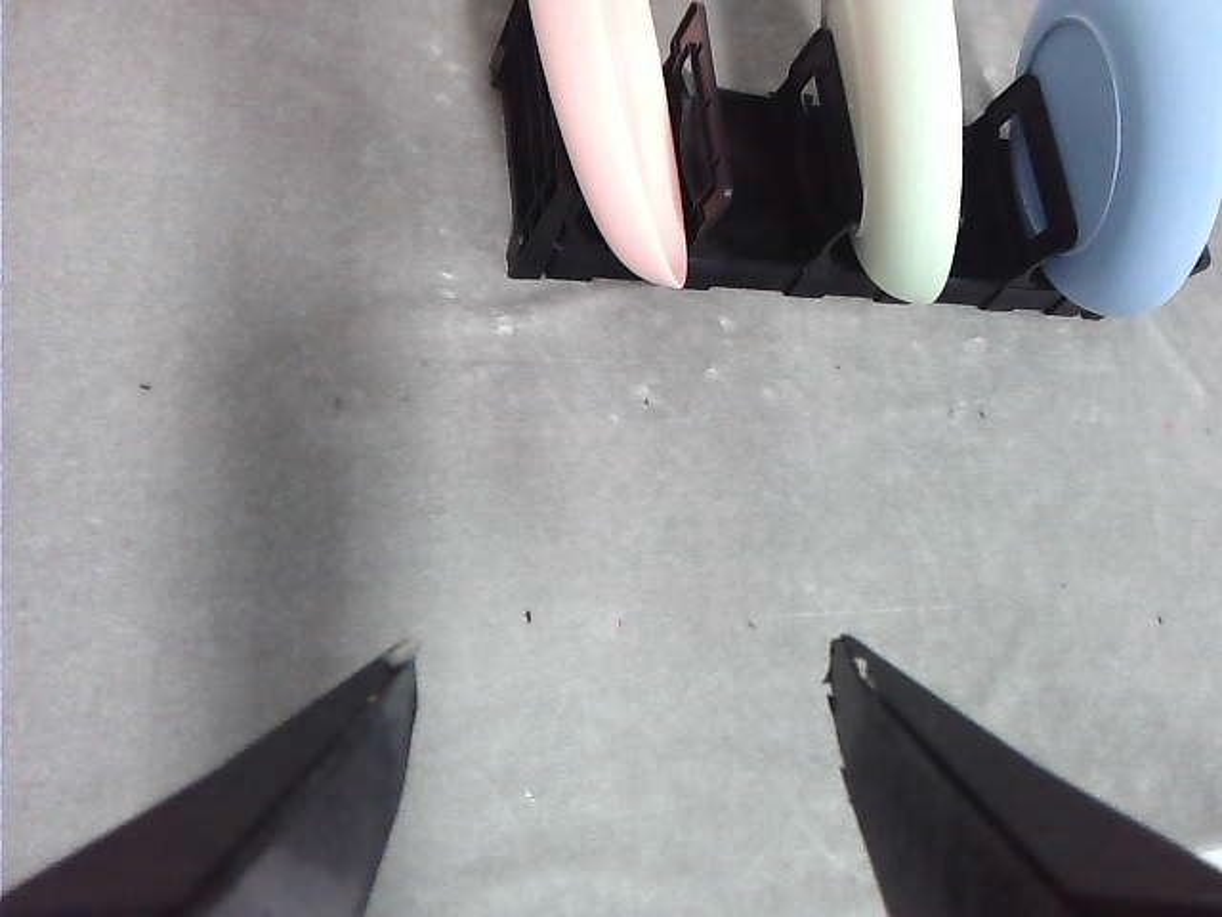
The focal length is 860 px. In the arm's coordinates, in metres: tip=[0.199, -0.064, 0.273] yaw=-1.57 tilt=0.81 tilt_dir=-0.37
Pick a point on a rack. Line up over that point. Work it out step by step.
Rack: pixel (762, 193)
Spot straight below the gripper: (405, 760)
Offset right in the image ≈ 0.163 m
Offset up in the image ≈ 0.296 m
Image right, in the arm's axes = (cos(yaw), sin(yaw)) = (cos(-1.57), sin(-1.57)) = (0.001, -1.000)
Image up, in the arm's axes = (-sin(yaw), cos(yaw)) = (1.000, 0.001)
Move = offset right × image right + offset up × image up = 0.163 × (0.001, -1.000) + 0.296 × (1.000, 0.001) = (0.296, -0.163) m
New position = tip + move = (0.199, -0.064) + (0.296, -0.163) = (0.495, -0.227) m
Distance to move = √(0.296² + (-0.163)²) = 0.338 m
Lined up to begin with (within 0.02 m)? 0.338 ≥ 0.02, so no
